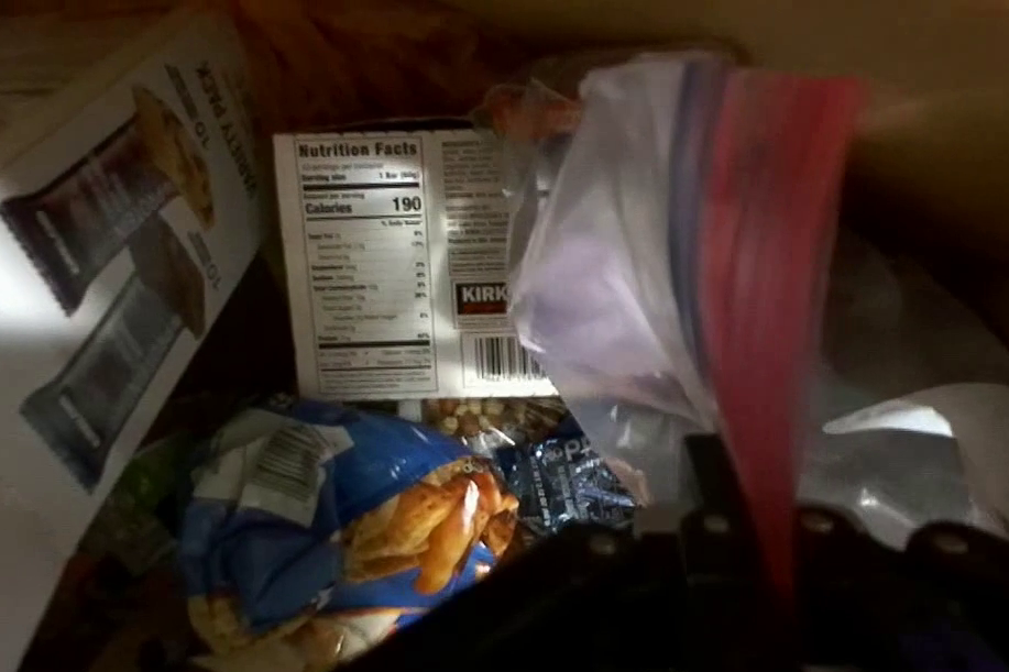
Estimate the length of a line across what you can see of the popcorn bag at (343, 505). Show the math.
Physical size: about 12.0 cm
Endpoints: (188, 604), (451, 438)
Size in the image = sqrt((451 - 188)^2 + (604 - 438)^2) = 311 px
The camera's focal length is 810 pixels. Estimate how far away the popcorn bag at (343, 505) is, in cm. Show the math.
Distance = focal length * physical size / size in the image = 810 * 12.0 / 311 = 31.3 cm
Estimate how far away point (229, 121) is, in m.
0.33
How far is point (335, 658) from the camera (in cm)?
34.9
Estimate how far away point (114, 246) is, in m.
0.26
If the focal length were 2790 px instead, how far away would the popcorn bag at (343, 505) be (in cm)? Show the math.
Distance = focal length * physical size / size in the image = 2790 * 12.0 / 311 = 107.7 cm
